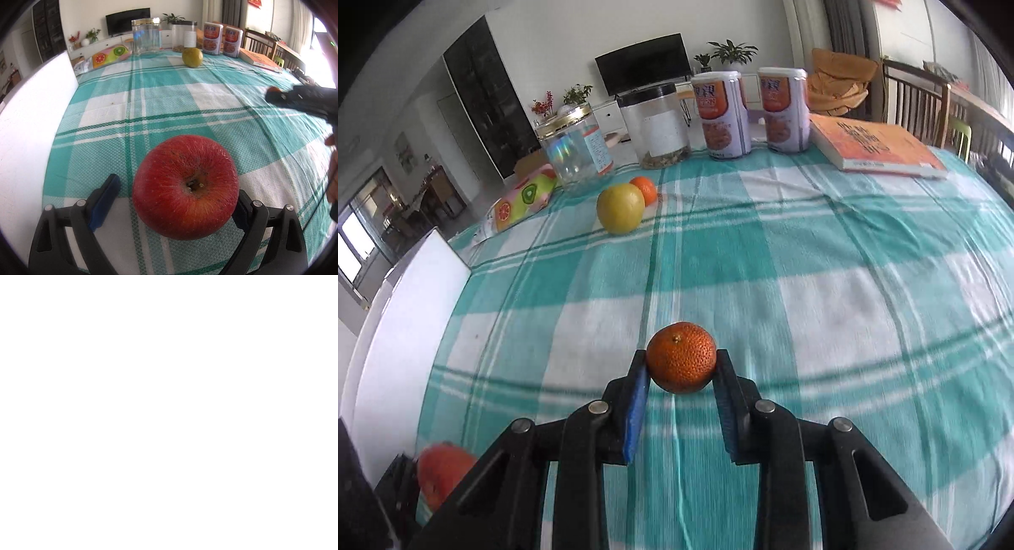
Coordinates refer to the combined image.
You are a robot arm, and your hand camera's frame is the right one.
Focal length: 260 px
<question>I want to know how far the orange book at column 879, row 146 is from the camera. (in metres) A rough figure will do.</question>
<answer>about 0.23 metres</answer>
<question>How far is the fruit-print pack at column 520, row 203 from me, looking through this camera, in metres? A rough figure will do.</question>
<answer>about 0.34 metres</answer>
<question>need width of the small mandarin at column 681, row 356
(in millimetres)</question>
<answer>about 30 millimetres</answer>
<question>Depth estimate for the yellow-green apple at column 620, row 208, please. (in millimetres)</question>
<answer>about 228 millimetres</answer>
